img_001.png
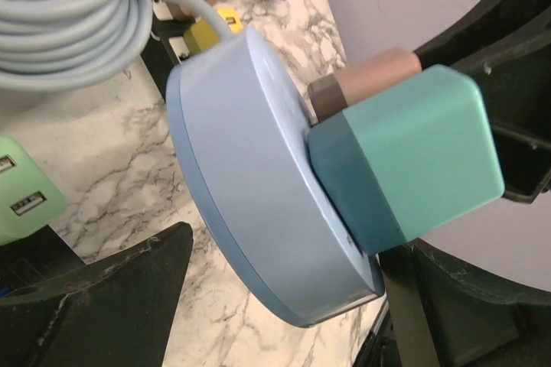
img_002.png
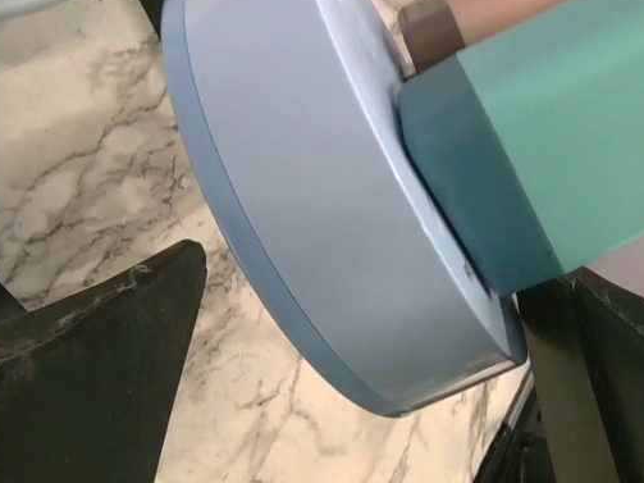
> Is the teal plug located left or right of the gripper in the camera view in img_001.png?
right
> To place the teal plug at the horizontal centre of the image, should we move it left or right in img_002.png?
left
